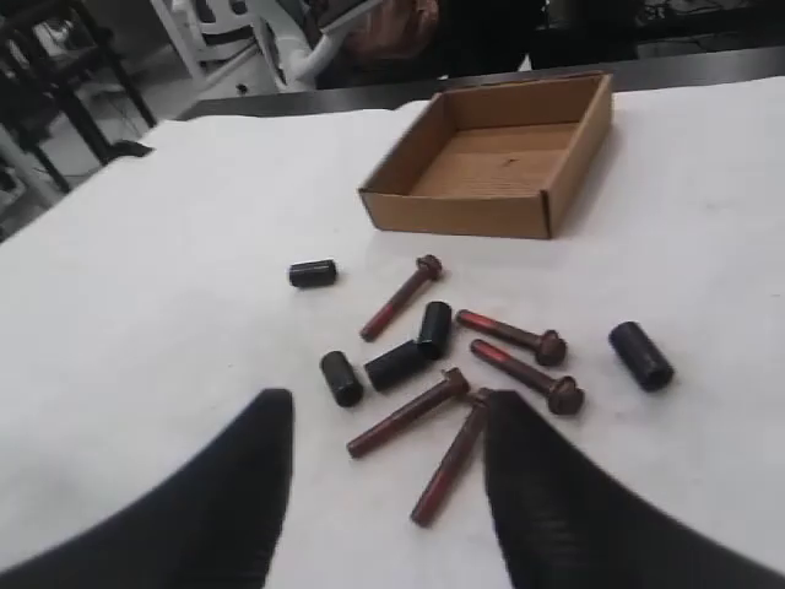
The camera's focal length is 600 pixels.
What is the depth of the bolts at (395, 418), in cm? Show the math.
Physical size ≈ 7.4 cm
Edge pixels: (347, 448), (464, 377)
Apparent size = √((464 - 347)² + (448 - 377)²) = 137 px
Distance from the camera = focal length · physical size / apparent size = 600 · 7.4 / 137 = 32.4 cm
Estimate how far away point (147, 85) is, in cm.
402.7
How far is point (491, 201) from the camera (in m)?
0.406
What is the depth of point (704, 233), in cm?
36.7
